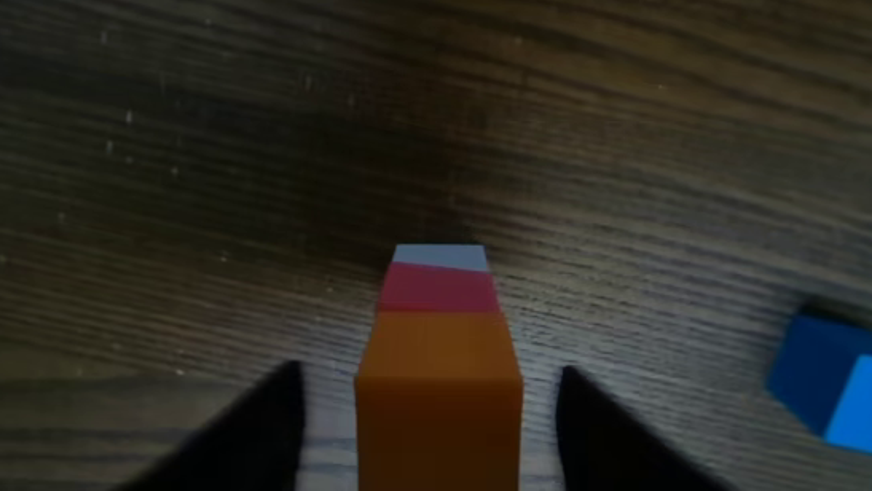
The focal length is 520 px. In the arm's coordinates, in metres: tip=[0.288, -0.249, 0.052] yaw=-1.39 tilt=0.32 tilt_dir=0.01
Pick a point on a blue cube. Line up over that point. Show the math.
Blue cube: pixel (858, 386)
Spot straight below the gripper: (425, 396)
Gap right in the picture ≈ 0.112 m
Gap up in the picture ≈ -0.015 m
Picture right, in the arm's axes = (cos(yaw), sin(yaw)) = (cos(-1.39), sin(-1.39)) = (0.180, -0.984)
Picture up, in the arm's axes = (-sin(yaw), cos(yaw)) = (0.984, 0.180)
Move = gap right × picture right + gap up × picture up = 0.112 × (0.180, -0.984) + (-0.015) × (0.984, 0.180) = (0.005, -0.113) m
New position = tip + move = (0.288, -0.249) + (0.005, -0.113) = (0.293, -0.362) m
Distance to move = √(0.005² + (-0.113)²) = 0.113 m
Lined up already (within 0.02 m)? 0.113 ≥ 0.02, so no
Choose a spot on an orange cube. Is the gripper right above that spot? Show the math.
Orange cube: pixel (439, 397)
Spot straight below the gripper: (425, 396)
Gap right in the picture ≈ 0.002 m
Gap up in the picture ≈ 0.009 m
Picture right, in the arm's axes = (cos(yaw), sin(yaw)) = (cos(-1.39), sin(-1.39)) = (0.180, -0.984)
Picture up, in the arm's axes = (-sin(yaw), cos(yaw)) = (0.984, 0.180)
Move = gap right × picture right + gap up × picture up = 0.002 × (0.180, -0.984) + 0.009 × (0.984, 0.180) = (0.009, 0.000) m
New position = tip + move = (0.288, -0.249) + (0.009, 0.000) = (0.297, -0.249) m
Distance to move = √(0.009² + 0.000²) = 0.009 m
Lined up (within 0.02 m)? 0.009 < 0.02, so yes
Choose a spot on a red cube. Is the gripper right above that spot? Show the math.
Red cube: pixel (439, 292)
Spot straight below the gripper: (425, 396)
Gap right in the picture ≈ 0.003 m
Gap up in the picture ≈ 0.014 m
Picture right, in the arm's axes = (cos(yaw), sin(yaw)) = (cos(-1.39), sin(-1.39)) = (0.180, -0.984)
Picture up, in the arm's axes = (-sin(yaw), cos(yaw)) = (0.984, 0.180)
Move = gap right × picture right + gap up × picture up = 0.003 × (0.180, -0.984) + 0.014 × (0.984, 0.180) = (0.014, 0.000) m
New position = tip + move = (0.288, -0.249) + (0.014, 0.000) = (0.302, -0.249) m
Distance to move = √(0.014² + 0.000²) = 0.014 m
Lined up (within 0.02 m)? 0.014 < 0.02, so yes
